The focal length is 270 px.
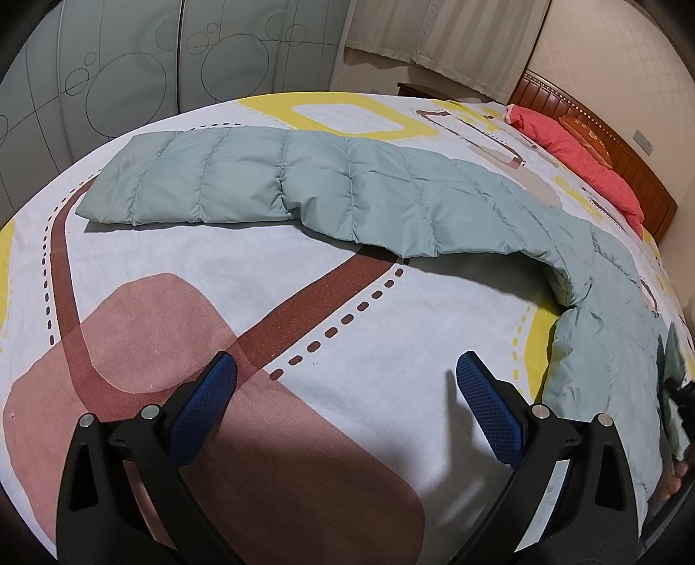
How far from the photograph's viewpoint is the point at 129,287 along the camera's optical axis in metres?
0.106

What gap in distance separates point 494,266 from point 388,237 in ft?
0.282

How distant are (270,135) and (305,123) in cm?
8.7

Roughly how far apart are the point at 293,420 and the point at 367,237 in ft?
0.330

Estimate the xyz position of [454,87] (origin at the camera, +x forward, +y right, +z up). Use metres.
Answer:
(1.329, 0.699, 1.287)

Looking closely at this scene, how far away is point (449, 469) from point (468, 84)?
1.905 metres

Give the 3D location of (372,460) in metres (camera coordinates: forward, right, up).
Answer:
(0.088, 0.009, -0.069)

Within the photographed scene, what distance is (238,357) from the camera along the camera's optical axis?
102 millimetres

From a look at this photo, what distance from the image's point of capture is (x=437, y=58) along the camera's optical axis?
46.61 inches

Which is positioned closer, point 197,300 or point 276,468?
point 276,468

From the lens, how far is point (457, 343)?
5.00 inches

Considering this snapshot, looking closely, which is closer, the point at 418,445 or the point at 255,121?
the point at 418,445

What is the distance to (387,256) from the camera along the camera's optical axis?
0.503ft

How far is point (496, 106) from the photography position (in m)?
1.086

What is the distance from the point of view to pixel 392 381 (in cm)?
10.9

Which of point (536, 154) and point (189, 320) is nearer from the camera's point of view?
point (189, 320)

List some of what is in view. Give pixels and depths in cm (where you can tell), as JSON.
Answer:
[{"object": "red pillow", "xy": [582, 161]}, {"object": "wooden headboard", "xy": [608, 143]}, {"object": "patterned bed sheet", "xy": [303, 295], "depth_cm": 12.6}]

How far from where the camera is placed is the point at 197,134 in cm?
17.8
